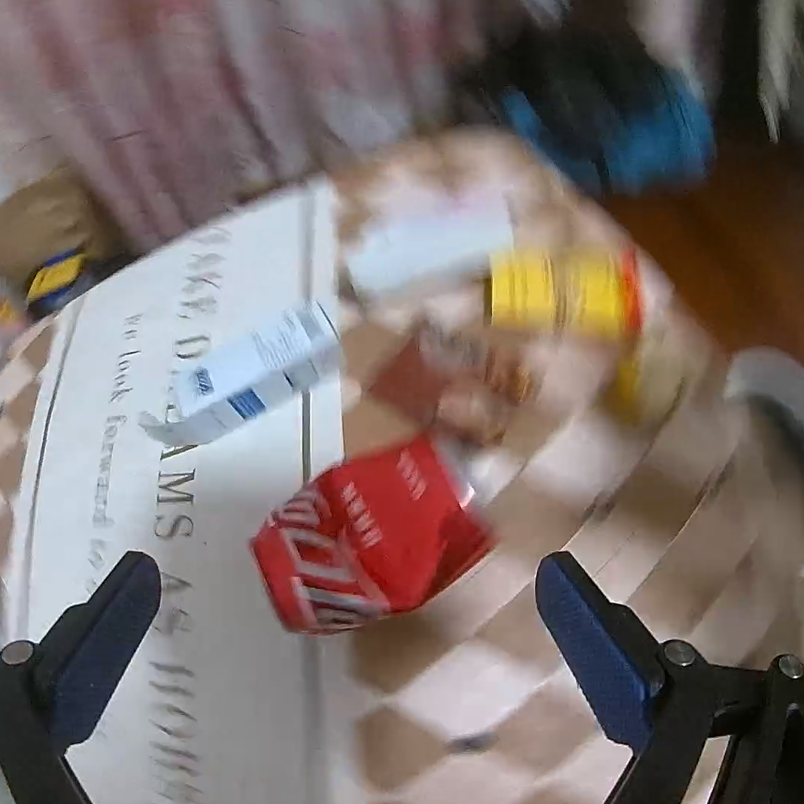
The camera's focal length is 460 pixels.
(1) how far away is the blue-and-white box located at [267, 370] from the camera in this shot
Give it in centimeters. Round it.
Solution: About 26 centimeters
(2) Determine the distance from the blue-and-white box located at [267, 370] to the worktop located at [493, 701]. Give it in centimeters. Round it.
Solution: About 22 centimeters
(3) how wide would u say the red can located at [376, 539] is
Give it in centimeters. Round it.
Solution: About 9 centimeters
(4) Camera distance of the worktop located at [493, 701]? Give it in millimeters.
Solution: About 189 millimeters
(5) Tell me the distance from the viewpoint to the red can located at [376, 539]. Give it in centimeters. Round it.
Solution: About 19 centimeters
